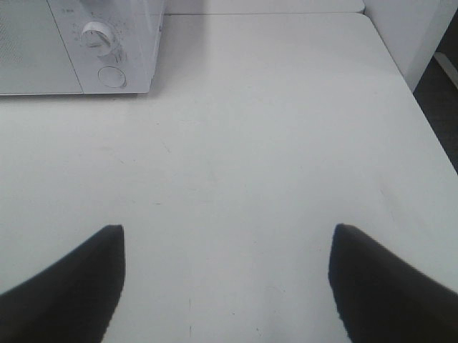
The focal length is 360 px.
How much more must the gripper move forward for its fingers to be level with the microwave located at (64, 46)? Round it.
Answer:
37 cm
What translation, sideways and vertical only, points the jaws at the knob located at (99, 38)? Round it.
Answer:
15 cm to the left, 5 cm up
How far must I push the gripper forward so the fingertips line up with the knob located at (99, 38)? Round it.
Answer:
35 cm
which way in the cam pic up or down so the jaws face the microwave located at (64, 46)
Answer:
Up
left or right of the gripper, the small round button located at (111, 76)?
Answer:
Left
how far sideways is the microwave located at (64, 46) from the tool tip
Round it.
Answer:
20 cm to the left
